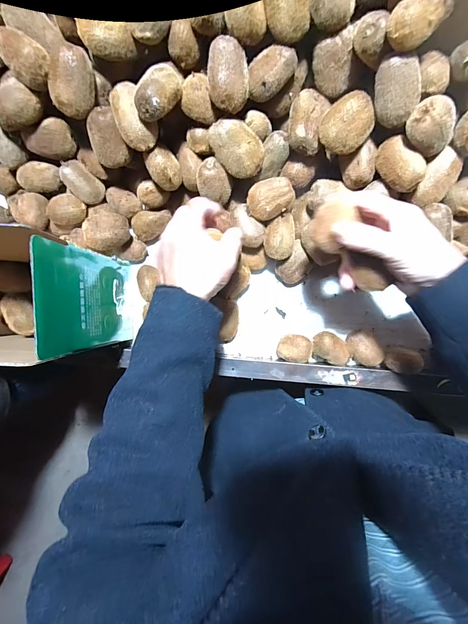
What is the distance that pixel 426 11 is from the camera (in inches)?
10.90

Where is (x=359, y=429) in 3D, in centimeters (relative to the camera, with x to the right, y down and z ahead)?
(15.0, 14.0, 35.9)

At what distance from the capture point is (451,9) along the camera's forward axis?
29.2 cm

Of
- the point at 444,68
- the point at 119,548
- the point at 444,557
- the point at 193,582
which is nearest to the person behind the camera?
the point at 444,557

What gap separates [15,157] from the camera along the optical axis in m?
0.420

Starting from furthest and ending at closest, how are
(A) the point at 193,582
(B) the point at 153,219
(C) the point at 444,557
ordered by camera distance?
(B) the point at 153,219 > (A) the point at 193,582 > (C) the point at 444,557

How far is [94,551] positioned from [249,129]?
0.460 meters

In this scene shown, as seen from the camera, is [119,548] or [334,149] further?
[334,149]

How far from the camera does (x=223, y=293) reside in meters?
0.467

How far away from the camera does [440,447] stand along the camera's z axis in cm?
23.9

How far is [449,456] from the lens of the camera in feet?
0.739

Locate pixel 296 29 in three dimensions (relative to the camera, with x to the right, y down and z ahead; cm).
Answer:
(6.8, -30.5, 32.5)

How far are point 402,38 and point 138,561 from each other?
1.663 feet

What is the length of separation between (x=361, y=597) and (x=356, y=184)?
0.411m

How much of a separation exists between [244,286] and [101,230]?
0.224 m

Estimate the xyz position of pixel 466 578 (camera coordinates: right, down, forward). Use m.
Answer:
(0.102, 0.116, 0.131)

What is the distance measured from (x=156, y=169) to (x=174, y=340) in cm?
23.9

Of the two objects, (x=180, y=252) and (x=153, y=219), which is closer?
(x=180, y=252)

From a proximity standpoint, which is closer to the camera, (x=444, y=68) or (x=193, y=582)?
(x=193, y=582)

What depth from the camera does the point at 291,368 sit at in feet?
1.534

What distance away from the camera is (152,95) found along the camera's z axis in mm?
329

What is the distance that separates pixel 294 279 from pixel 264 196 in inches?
5.23

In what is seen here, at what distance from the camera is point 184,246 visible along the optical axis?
1.063 ft
